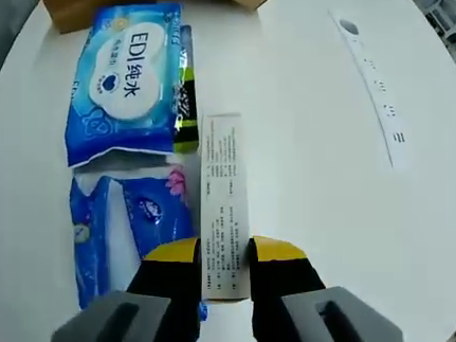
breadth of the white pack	26 millimeters
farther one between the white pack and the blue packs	the blue packs
